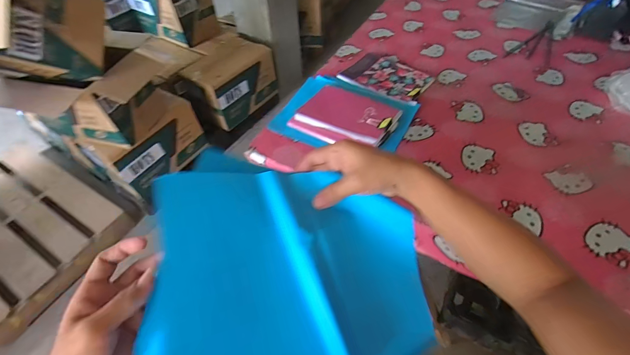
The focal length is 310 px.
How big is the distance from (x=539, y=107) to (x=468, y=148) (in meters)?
0.277

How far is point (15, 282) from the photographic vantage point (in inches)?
54.63

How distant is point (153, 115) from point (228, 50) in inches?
28.57

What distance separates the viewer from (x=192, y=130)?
61.59 inches

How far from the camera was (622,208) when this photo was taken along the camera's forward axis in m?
0.563

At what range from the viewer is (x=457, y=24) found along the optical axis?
3.435ft

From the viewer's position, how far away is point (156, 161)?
57.56 inches

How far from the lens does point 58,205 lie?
1642mm

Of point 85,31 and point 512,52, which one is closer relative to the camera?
point 512,52

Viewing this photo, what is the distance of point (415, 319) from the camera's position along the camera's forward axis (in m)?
0.334

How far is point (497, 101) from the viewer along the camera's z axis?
78.5 cm

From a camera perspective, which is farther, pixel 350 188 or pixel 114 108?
pixel 114 108

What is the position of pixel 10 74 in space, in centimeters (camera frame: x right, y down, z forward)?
(-108.3, -36.9, 109.5)

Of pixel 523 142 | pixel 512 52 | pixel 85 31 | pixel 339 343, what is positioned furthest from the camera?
pixel 85 31

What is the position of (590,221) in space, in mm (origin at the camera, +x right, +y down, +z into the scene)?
(511, 81, 570)

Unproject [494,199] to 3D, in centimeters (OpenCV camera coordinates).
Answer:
(35.6, 4.3, 61.1)

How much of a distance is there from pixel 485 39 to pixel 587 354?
100.5cm

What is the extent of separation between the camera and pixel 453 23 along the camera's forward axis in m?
1.061

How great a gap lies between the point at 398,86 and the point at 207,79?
1184mm

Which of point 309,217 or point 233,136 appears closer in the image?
point 309,217

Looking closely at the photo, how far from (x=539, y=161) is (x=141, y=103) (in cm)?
138.7

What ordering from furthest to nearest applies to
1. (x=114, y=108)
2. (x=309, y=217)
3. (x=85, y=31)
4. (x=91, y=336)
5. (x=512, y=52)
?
(x=114, y=108)
(x=85, y=31)
(x=512, y=52)
(x=309, y=217)
(x=91, y=336)

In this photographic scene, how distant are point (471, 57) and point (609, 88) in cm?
33.9
